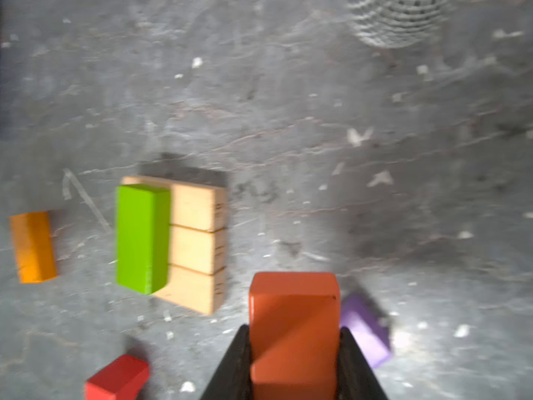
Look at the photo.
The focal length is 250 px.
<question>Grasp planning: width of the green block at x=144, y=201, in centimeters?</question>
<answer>3.1 centimeters</answer>
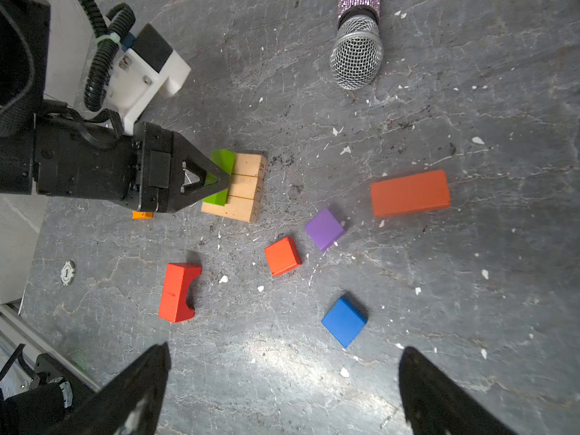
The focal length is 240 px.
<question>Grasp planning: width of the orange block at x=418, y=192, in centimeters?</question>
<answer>3.0 centimeters</answer>
